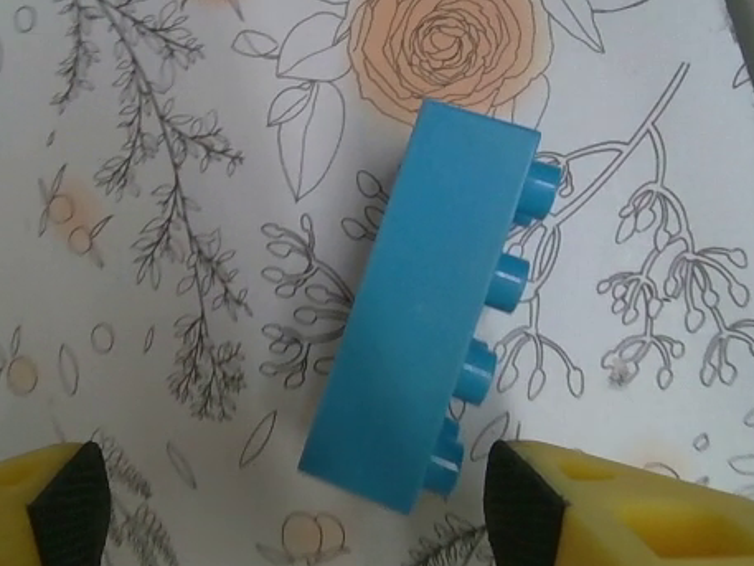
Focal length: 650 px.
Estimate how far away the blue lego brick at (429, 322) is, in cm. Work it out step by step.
Actual span ≈ 6.2 cm
Endpoints: (370, 498), (499, 119)
Apparent span = √((499 − 370)² + (498 − 119)²) = 400 px
Depth = focal length × actual span ÷ apparent span = 650 × 6.2 ÷ 400 = 10.1 cm
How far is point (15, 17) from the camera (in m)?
0.16
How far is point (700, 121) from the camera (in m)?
0.12
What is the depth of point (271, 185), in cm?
13.9
